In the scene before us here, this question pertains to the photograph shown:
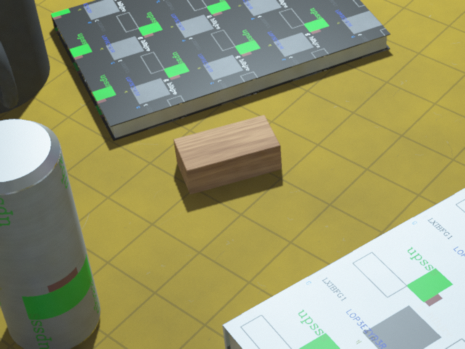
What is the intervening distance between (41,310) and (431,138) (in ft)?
0.927

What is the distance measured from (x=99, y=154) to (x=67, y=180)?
175 millimetres

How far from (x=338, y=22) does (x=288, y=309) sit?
0.896 feet

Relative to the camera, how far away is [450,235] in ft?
2.058

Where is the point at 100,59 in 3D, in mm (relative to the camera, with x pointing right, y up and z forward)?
(-93, 81, 789)

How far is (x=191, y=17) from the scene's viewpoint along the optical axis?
0.817 m

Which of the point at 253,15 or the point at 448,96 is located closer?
the point at 448,96

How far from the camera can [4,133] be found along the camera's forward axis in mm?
556

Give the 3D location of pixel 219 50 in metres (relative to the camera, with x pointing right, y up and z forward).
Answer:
(-0.009, 0.087, 0.786)

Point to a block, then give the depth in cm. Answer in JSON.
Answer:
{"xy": [227, 154], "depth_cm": 69.8}

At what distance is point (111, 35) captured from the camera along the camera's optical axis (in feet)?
2.651

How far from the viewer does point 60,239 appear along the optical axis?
56.7 cm

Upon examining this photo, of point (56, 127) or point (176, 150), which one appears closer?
point (176, 150)

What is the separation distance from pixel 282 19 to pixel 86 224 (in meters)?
0.221

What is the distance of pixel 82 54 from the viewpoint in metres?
0.794

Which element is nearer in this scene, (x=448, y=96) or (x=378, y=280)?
(x=378, y=280)

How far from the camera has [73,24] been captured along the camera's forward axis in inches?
32.35

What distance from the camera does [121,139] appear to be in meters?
0.747
